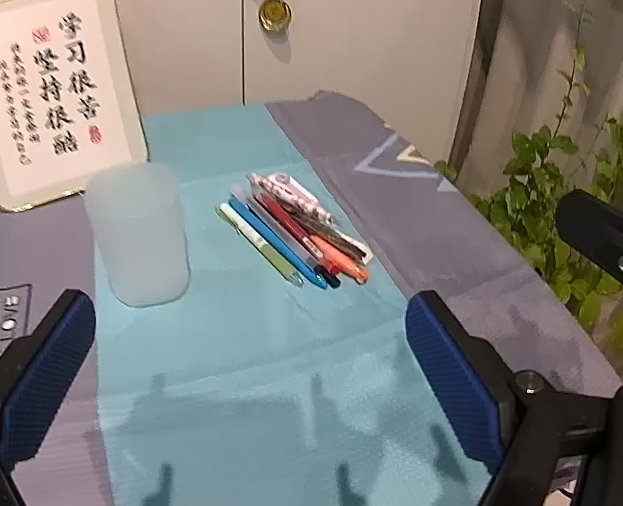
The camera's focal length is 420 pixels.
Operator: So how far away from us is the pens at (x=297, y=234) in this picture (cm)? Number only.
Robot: 37.8
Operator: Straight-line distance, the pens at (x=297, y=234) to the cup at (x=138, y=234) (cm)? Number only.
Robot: 15.4
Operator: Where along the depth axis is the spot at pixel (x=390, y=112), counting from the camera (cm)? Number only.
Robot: 87.9
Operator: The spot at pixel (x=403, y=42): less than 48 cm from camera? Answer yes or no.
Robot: No.
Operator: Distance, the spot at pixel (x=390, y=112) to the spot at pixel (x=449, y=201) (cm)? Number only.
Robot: 49.5
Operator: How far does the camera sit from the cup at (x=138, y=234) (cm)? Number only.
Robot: 26.4
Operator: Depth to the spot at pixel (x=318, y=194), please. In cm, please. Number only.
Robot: 44.5
